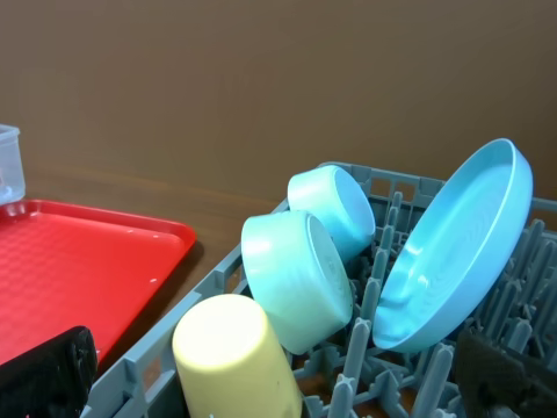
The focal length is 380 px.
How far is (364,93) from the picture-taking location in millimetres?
550

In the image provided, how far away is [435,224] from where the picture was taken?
37.5 cm

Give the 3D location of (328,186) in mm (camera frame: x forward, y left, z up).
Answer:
(376, -50, 22)

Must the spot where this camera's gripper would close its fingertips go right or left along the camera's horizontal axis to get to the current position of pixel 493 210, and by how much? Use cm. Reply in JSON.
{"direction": "right", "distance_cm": 16.7}

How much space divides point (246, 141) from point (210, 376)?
0.472 metres

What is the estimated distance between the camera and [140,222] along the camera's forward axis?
0.527 m

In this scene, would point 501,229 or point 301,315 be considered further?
point 301,315

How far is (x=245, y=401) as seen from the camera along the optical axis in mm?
207

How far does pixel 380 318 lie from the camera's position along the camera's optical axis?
1.131 feet

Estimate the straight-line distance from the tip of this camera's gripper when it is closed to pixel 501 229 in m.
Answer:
0.174

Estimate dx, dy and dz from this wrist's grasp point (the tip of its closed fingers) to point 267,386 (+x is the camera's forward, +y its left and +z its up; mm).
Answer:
(119, 5, -66)

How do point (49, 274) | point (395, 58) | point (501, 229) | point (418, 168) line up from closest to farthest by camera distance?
point (501, 229) < point (49, 274) < point (395, 58) < point (418, 168)

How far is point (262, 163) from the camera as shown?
2.079 ft

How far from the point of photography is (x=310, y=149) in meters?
0.604

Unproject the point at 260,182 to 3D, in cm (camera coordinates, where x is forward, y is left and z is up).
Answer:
(65.0, 3.1, 4.5)

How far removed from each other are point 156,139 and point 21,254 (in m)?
0.297

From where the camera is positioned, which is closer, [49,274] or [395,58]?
[49,274]

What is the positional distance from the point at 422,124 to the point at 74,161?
640 mm

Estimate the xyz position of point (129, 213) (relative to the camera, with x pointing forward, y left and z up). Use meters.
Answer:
(0.576, 0.229, -0.006)

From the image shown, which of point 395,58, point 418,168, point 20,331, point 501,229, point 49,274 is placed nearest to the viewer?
point 501,229

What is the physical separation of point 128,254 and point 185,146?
255 mm

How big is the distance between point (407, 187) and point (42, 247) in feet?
1.574

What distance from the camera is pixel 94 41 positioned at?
0.621 meters

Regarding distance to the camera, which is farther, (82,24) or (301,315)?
(82,24)

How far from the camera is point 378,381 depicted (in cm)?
30.2

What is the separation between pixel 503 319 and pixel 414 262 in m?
0.089

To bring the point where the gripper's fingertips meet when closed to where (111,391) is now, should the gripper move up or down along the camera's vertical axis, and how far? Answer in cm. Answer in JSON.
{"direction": "down", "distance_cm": 6.0}
